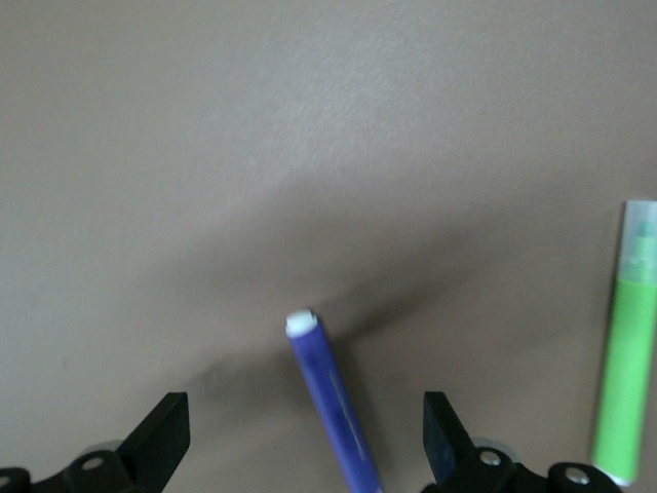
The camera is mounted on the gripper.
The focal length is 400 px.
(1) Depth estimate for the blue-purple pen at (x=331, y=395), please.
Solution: Approximately 7.0 in.
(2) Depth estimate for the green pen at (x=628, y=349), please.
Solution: Approximately 6.8 in.
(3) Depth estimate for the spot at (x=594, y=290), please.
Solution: Approximately 6.9 in.
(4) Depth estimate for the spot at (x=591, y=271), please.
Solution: Approximately 6.8 in.
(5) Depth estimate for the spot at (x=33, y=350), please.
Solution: Approximately 7.3 in.
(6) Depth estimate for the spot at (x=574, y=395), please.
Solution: Approximately 7.2 in.
